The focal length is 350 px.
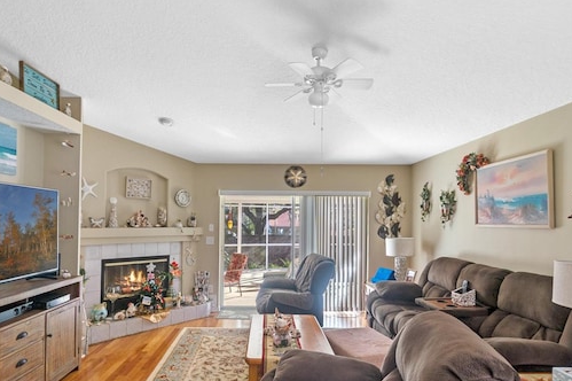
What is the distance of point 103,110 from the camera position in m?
3.73

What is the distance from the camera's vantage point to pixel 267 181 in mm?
5713

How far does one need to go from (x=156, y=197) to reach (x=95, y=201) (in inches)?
37.3

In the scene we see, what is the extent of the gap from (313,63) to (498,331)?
2.60 metres

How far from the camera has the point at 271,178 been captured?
18.8ft

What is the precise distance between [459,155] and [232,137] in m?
2.82

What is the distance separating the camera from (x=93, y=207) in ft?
14.2

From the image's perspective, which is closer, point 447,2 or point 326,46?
point 447,2

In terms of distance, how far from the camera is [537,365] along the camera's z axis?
213 cm

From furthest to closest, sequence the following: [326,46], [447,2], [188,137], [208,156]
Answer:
[208,156] > [188,137] > [326,46] > [447,2]

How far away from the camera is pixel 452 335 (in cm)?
132

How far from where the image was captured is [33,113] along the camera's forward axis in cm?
277

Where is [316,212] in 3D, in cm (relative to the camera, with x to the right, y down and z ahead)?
(51, 38, 575)

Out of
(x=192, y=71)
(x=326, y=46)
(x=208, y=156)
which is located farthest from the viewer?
(x=208, y=156)

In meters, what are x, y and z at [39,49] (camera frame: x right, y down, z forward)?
(-1.89, -1.07, 2.62)

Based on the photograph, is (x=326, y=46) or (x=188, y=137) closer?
(x=326, y=46)

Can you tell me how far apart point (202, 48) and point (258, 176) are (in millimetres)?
3265

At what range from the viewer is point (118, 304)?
4534 millimetres

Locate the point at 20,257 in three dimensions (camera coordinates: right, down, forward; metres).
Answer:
(-2.12, 0.53, 2.66)

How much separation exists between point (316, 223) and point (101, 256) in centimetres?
322

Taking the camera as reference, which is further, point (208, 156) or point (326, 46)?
point (208, 156)

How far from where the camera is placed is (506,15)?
1.95m

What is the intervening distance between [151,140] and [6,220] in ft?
7.67
